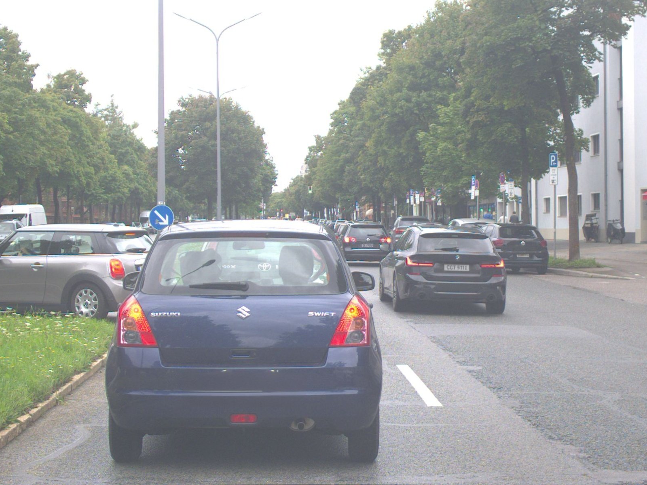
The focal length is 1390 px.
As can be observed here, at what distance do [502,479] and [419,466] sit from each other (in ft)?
2.17

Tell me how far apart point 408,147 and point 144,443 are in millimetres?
57973

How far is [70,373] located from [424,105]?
53.4 meters

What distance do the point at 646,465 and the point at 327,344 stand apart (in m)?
2.22

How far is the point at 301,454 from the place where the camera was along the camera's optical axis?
28.1 feet

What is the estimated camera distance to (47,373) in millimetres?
11054

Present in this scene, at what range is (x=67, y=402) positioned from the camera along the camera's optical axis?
11.1 meters

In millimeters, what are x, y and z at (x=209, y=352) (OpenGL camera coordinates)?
(-663, -633, -8031)

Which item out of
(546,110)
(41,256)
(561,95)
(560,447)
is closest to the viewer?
(560,447)

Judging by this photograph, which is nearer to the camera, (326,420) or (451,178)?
(326,420)

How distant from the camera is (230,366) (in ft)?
26.3

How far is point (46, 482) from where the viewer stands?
8049mm

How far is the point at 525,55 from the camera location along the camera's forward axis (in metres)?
38.4

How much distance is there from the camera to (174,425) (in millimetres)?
8006

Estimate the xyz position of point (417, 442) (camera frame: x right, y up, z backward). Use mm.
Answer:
(643, -1365, -9512)

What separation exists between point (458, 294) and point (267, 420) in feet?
45.0

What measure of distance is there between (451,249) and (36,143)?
58797 millimetres

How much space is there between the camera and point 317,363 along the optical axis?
8.10 m

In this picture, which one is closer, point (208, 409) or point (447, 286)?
point (208, 409)

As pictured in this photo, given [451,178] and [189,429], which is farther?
[451,178]

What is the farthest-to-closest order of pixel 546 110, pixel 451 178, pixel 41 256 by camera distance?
1. pixel 451 178
2. pixel 546 110
3. pixel 41 256

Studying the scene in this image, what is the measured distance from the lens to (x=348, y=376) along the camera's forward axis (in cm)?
803

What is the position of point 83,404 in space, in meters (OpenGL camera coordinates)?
(-1.95, -1.31, -11.26)
